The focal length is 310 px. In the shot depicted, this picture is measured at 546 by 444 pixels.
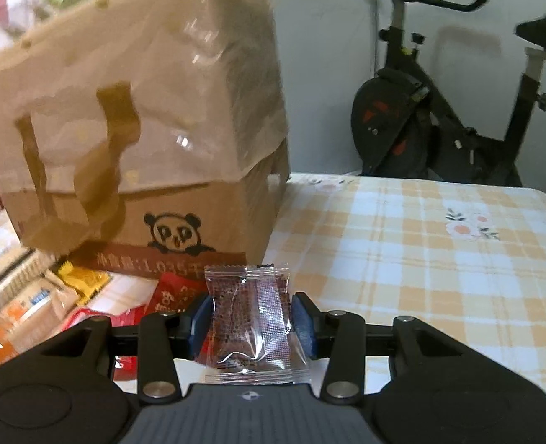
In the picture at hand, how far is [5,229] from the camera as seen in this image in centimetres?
37.2

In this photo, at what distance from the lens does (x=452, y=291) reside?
0.198m

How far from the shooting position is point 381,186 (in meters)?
0.365

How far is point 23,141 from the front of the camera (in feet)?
0.647

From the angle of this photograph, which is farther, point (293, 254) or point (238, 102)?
point (293, 254)

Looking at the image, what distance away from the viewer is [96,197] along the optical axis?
17.9 cm

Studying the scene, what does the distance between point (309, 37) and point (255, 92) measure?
1.276m

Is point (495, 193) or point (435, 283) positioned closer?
point (435, 283)

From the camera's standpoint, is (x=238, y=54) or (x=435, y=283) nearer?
(x=238, y=54)

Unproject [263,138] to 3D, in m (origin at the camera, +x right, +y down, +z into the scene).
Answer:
(-0.007, -0.060, 0.221)

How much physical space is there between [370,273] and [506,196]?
250 millimetres

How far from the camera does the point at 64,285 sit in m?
0.213

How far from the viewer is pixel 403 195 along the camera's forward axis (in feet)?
1.117

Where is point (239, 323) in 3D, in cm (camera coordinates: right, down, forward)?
(-1.4, 4.4, 13.0)

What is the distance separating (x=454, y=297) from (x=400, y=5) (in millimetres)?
1157

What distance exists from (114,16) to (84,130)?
0.270 ft

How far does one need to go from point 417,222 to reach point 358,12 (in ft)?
4.775

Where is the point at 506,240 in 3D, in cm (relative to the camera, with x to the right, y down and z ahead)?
(22.5, 1.8, 23.8)

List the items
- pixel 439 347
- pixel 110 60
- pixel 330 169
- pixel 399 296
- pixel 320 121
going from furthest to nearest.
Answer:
1. pixel 330 169
2. pixel 320 121
3. pixel 399 296
4. pixel 110 60
5. pixel 439 347

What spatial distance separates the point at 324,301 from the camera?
21.0 cm

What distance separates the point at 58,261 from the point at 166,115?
0.706 feet

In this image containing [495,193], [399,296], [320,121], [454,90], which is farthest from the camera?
[320,121]

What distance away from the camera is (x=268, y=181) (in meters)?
0.259
